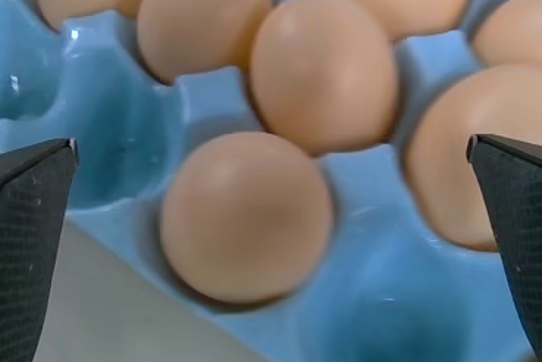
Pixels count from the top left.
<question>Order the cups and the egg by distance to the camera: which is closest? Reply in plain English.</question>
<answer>Pretty sure it's the egg.</answer>
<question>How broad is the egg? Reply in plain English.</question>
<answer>That'd be about 0.037 m.</answer>
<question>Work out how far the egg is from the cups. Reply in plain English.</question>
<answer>Straight line: 0.062 m.</answer>
